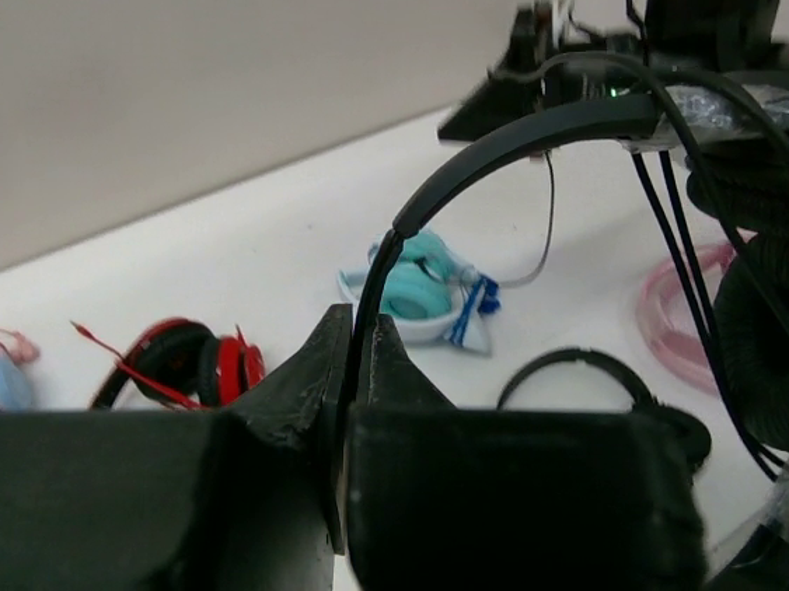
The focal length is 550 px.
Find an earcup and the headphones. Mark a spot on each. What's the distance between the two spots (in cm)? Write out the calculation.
Earcup: at (416, 297), depth ≈ 57.6 cm
Headphones: at (177, 360), depth ≈ 54.3 cm
Difference in the image plane ≈ 24.6 cm
Depth difference = 57.6 - 54.3 = 3.3 cm
Distance = √(difference in the image plane² + depth difference²) = √(24.6² + 3.3²) = 24.8 cm
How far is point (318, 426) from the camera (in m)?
0.07
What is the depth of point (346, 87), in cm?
81.6
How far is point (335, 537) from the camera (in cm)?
9.3
